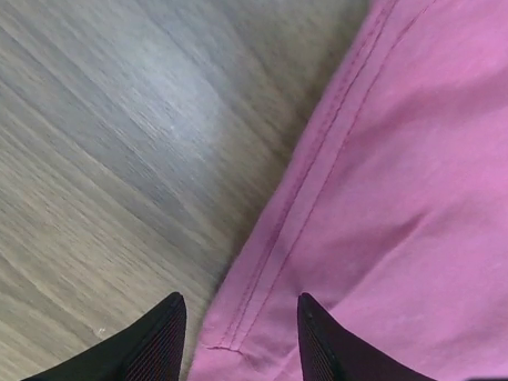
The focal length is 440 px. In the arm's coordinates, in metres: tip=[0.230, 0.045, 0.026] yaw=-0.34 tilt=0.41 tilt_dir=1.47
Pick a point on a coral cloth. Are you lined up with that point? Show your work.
Coral cloth: pixel (437, 210)
Where the gripper would land: (244, 280)
Offset right in the image ≈ 0.064 m
Offset up in the image ≈ 0.031 m
Image right, in the arm's axes = (cos(yaw), sin(yaw)) = (cos(-0.34), sin(-0.34)) = (0.943, -0.333)
Image up, in the arm's axes = (-sin(yaw), cos(yaw)) = (0.333, 0.943)
Move = offset right × image right + offset up × image up = 0.064 × (0.943, -0.333) + 0.031 × (0.333, 0.943) = (0.071, 0.008) m
Target = tip + move = (0.230, 0.045) + (0.071, 0.008) = (0.301, 0.053) m
Length of the move = √(0.071² + 0.008²) = 0.071 m
Lined up (within 0.02 m)? 0.071 ≥ 0.02, so no
